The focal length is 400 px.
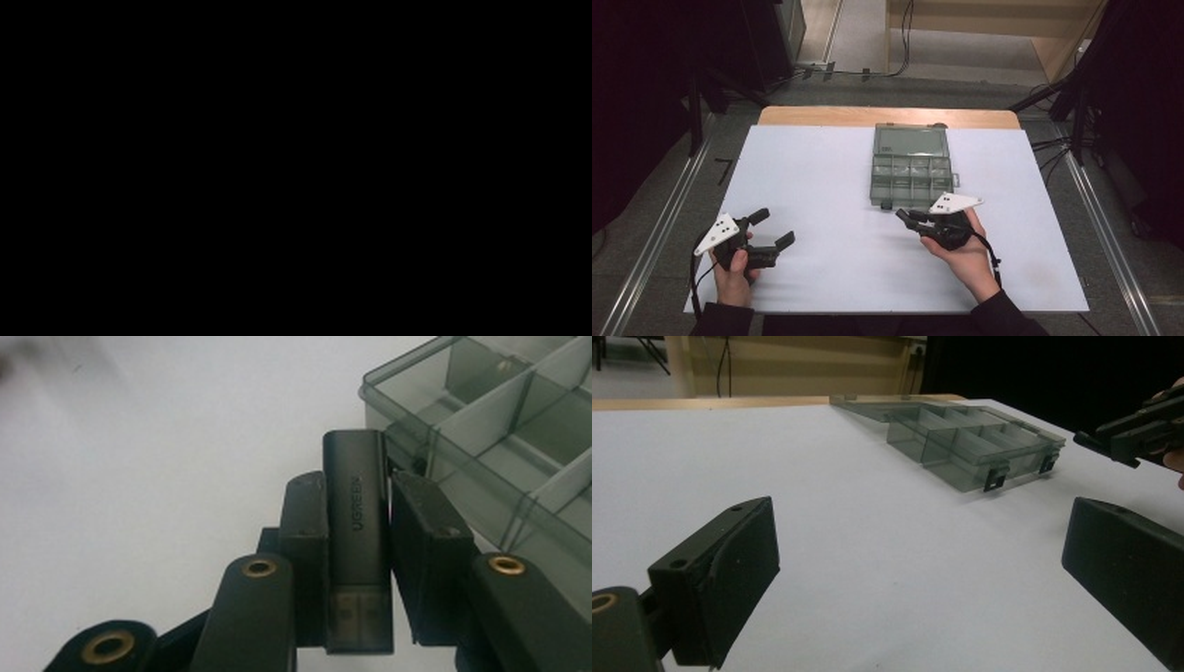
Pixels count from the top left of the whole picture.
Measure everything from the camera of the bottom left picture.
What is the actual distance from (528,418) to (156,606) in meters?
0.200

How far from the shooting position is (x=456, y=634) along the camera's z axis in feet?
0.252

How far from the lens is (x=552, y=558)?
5.44 inches

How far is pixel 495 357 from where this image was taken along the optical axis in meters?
0.192

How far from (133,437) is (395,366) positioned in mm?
163

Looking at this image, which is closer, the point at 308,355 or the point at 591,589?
the point at 591,589

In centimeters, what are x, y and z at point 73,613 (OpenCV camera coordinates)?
(-10.0, 5.0, 18.8)

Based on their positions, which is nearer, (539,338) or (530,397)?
(530,397)

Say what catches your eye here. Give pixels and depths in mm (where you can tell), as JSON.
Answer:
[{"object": "compartment box", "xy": [575, 451]}, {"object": "dark USB adapter", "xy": [358, 537], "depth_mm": 95}]

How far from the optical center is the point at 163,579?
19.1 centimetres

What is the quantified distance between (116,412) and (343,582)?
0.238 m

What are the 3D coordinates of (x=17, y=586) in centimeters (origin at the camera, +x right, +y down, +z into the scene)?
(-13.3, 4.0, 20.2)

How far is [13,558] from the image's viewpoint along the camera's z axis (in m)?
0.213

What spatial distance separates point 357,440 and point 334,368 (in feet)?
0.596

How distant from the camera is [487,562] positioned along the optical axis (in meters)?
0.070

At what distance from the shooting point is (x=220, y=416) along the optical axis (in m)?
0.258

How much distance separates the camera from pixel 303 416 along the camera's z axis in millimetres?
247

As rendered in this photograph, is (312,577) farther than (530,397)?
No
